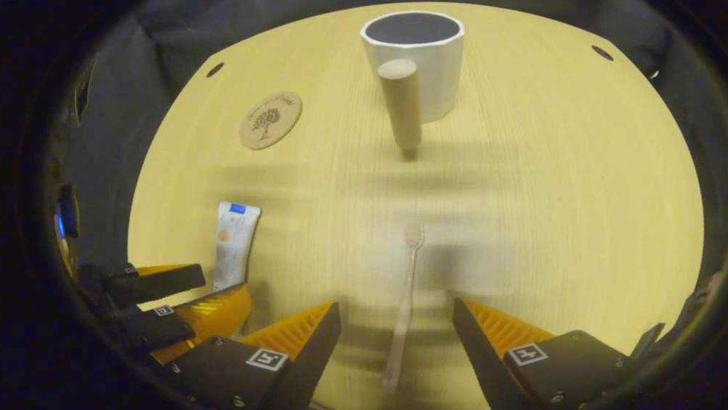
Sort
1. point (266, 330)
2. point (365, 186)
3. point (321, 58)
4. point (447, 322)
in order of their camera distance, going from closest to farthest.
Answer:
point (266, 330), point (447, 322), point (365, 186), point (321, 58)

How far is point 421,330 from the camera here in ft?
0.510

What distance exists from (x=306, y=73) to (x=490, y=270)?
33.7 cm

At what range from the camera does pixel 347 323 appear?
0.171m

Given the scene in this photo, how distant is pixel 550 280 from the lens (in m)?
0.134

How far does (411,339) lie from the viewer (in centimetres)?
15.5

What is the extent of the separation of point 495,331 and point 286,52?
480 mm

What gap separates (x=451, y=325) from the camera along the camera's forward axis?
15.0 centimetres

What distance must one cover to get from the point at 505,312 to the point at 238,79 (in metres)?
0.520

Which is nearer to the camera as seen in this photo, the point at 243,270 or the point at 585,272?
the point at 585,272

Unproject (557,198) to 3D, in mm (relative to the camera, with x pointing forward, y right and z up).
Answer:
(149, 164, 5)

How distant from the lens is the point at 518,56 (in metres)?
0.199

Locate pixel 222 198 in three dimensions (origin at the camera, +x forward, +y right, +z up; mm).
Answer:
(242, -170, 7)

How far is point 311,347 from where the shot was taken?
9.5 cm

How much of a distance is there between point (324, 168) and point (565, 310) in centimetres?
26.7

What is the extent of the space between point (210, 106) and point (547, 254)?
51.9 centimetres

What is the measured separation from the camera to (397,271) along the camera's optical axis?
0.173m

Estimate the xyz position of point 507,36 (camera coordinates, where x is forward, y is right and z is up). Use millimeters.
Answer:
(215, 209, 300)

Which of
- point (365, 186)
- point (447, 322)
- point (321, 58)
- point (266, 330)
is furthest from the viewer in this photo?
point (321, 58)

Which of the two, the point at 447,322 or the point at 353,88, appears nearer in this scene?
the point at 447,322

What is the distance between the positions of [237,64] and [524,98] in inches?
20.07

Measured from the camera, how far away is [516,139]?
6.81 inches
